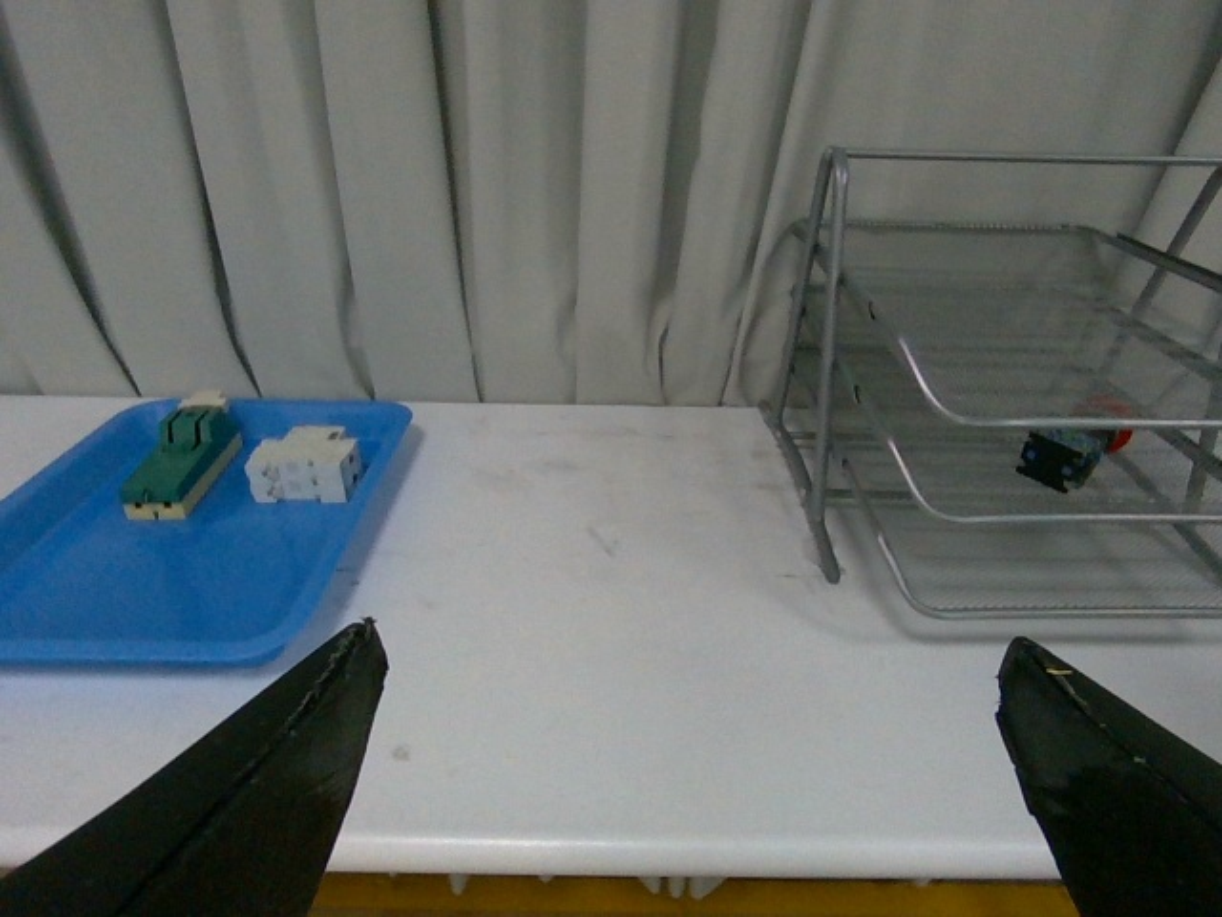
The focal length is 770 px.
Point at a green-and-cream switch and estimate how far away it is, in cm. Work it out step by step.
Pixel: (182, 461)
Edges: (136, 521), (224, 406)
Apparent size = sqrt((224 - 136)^2 + (521 - 406)^2) = 145 px
Real size ≈ 11.7 cm
Depth = focal length * real size / apparent size = 770 * 11.7 / 145 = 62.1 cm
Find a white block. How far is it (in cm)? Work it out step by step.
Pixel: (302, 469)
Edges: (247, 464), (361, 464)
Apparent size = 361 - 247 = 114 px
Real size ≈ 8.4 cm
Depth = focal length * real size / apparent size = 770 * 8.4 / 114 = 56.7 cm
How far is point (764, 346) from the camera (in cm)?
71.2
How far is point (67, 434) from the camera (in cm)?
69.2
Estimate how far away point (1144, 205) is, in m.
0.626
